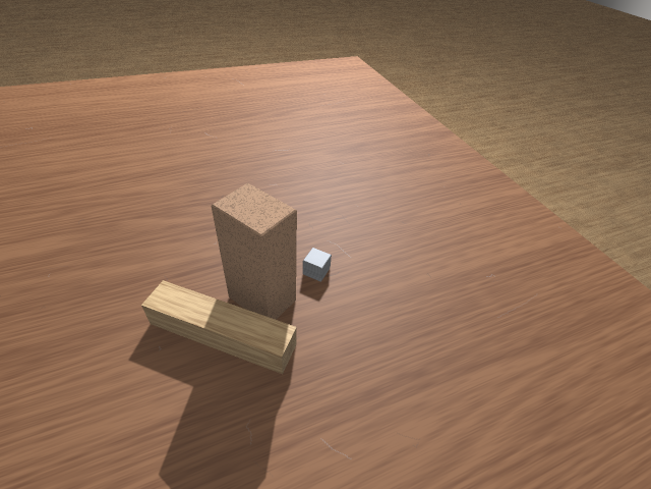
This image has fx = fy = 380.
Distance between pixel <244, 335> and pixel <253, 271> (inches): 1.7 inches
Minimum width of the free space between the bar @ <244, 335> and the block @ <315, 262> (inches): 2.4 inches
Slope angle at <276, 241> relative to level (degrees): 90 deg
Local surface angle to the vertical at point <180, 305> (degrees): 90 deg
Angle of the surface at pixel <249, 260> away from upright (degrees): 0 deg
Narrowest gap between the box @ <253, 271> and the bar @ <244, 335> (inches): 0.2 inches
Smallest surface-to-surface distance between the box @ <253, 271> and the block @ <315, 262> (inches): 1.0 inches
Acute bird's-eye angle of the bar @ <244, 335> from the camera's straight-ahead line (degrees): 74 deg
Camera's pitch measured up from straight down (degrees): 45 deg
